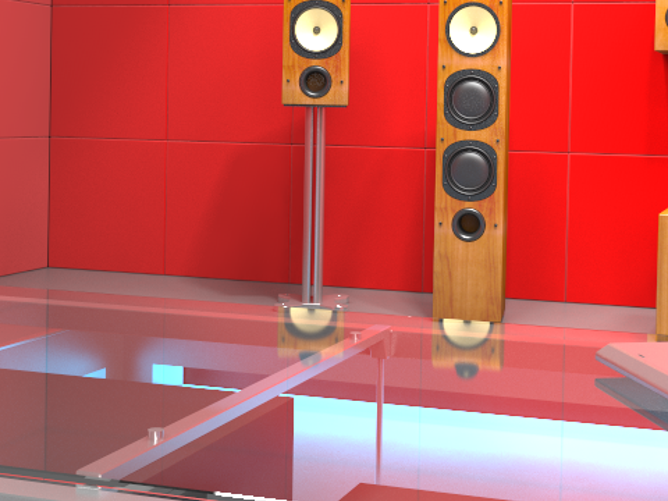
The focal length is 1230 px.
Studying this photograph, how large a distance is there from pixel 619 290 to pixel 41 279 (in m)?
2.04

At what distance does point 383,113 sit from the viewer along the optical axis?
14.0 feet

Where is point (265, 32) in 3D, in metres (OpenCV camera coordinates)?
(-0.25, -0.78, 4.41)

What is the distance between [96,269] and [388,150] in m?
1.25

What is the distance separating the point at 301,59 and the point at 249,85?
715mm

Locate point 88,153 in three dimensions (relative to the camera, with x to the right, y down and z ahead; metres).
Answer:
(-0.93, -0.37, 4.72)

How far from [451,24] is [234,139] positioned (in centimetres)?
118

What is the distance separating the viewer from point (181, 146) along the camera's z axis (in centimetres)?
457

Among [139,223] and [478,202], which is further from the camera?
[139,223]

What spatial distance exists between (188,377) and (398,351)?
0.19 meters

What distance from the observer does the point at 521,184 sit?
413 cm

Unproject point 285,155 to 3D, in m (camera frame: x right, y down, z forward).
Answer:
(-0.17, -0.34, 4.42)

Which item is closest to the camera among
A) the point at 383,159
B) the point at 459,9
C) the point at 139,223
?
the point at 459,9

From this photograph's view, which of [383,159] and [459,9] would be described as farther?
[383,159]

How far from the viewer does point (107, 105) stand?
4669 millimetres

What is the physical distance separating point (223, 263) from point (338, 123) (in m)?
0.68

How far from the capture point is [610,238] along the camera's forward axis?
4.04 metres

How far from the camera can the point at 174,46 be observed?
454 centimetres

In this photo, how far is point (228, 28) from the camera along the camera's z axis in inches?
176

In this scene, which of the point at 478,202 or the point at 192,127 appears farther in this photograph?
the point at 192,127

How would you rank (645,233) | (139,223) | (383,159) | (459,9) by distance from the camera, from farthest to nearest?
(139,223) → (383,159) → (645,233) → (459,9)

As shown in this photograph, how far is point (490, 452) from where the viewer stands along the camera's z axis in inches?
28.2

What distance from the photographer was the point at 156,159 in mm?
4617
